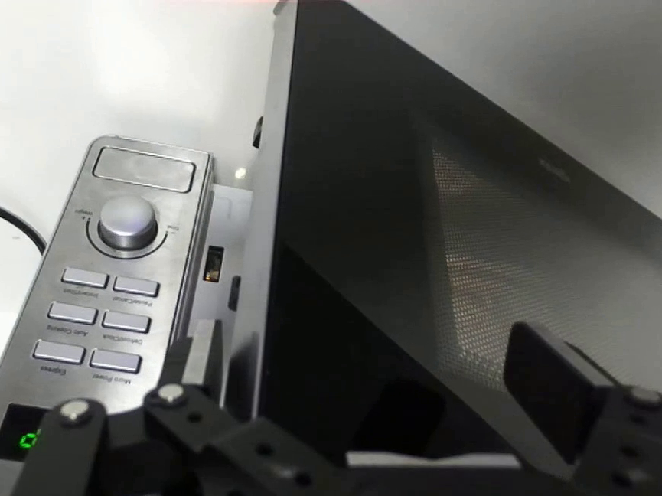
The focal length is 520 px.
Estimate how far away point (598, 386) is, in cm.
11.7
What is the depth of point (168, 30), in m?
0.295
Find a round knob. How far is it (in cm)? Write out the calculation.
Pixel: (126, 224)
Edges: (99, 222), (156, 222)
Size in the image = 156 - 99 = 57 px
Physical size ≈ 3.1 cm
Distance from the camera = focal length * physical size / size in the image = 520 * 3.1 / 57 = 28.3 cm
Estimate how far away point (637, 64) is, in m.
0.287
